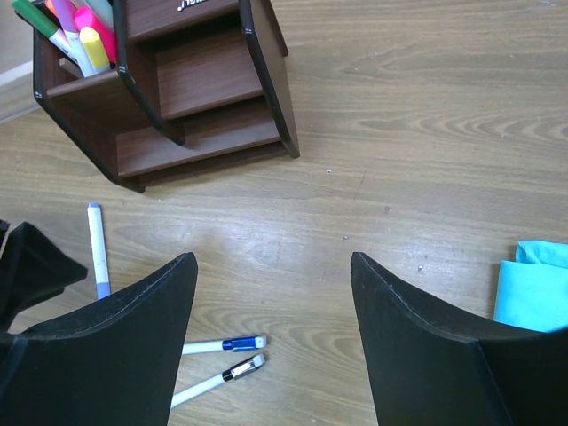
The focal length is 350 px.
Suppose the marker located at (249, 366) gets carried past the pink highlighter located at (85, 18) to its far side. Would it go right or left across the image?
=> left
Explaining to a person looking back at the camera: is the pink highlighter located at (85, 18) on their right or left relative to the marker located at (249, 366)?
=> right
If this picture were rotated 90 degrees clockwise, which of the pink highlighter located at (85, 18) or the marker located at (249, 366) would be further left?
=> the marker
